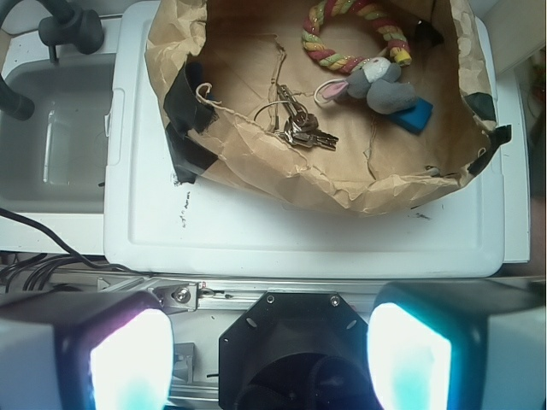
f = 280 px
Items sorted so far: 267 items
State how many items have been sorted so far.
So far, 267 items have been sorted.
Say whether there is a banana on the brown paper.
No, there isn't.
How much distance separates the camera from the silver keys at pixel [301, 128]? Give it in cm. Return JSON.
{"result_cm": 27.2}
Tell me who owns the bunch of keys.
I can't tell who owns the keys from the photo.
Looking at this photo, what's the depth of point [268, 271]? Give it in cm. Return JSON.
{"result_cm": 27.1}
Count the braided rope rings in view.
One rope ring.
